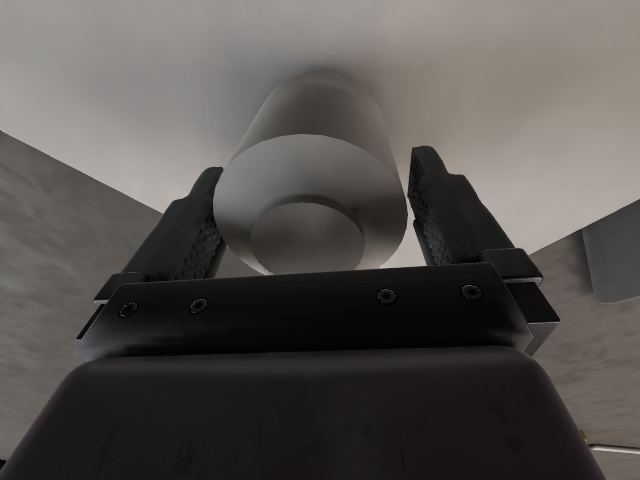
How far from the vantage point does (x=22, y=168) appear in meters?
0.215

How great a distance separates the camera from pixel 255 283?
0.069m

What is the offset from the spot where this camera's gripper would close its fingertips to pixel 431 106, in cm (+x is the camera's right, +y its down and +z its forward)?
(6.3, -4.3, 0.7)

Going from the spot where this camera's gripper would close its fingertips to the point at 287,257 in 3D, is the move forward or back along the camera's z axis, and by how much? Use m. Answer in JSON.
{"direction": "back", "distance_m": 0.042}

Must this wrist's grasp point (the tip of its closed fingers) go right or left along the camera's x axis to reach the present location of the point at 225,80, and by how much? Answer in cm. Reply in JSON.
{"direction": "left", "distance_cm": 5.0}

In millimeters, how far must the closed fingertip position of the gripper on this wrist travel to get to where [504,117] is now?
112

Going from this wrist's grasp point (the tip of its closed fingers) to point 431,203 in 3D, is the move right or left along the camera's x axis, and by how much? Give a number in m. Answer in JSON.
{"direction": "right", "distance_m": 0.042}

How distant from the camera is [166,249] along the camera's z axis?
0.100 m

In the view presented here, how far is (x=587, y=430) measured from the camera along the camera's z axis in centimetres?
59.3

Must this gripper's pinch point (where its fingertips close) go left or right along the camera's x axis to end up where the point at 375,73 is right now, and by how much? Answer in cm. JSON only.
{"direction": "right", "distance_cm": 3.0}

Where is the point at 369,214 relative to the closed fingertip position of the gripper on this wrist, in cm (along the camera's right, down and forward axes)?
(1.9, 2.2, -5.1)

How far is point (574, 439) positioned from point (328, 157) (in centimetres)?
8.0

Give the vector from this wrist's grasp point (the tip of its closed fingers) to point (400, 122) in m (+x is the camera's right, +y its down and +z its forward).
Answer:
(0.048, -0.037, 0.014)

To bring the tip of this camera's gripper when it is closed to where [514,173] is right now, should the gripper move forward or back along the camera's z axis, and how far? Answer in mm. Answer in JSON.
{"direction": "forward", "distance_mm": 32}

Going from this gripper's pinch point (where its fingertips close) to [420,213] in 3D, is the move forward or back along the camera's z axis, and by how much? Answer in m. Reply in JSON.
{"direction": "back", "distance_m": 0.024}

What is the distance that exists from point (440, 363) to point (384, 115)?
14.6 cm

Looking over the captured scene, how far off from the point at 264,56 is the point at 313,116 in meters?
0.074

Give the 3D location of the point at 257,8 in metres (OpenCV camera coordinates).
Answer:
(-0.029, -0.108, 0.132)

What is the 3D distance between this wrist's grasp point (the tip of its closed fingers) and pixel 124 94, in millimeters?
122

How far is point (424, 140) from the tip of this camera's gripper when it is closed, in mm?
73
